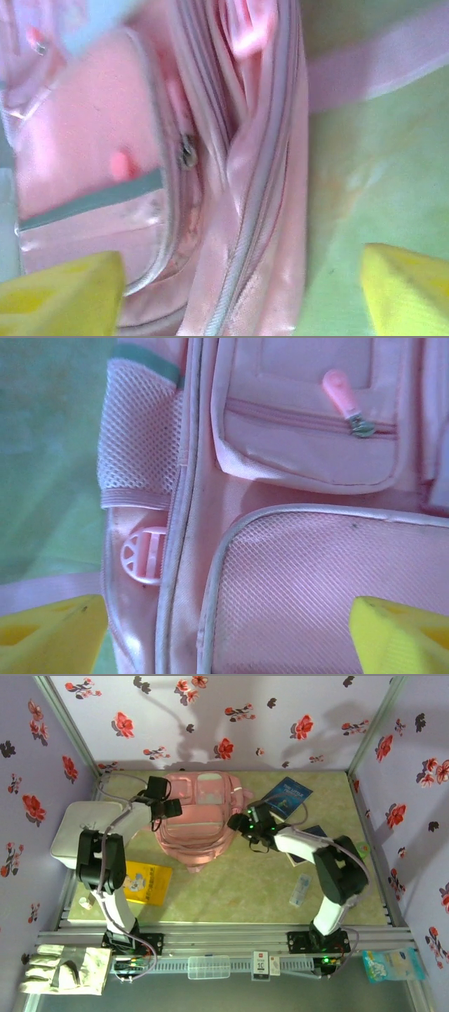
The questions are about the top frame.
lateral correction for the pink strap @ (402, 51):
right
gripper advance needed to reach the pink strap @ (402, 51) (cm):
8
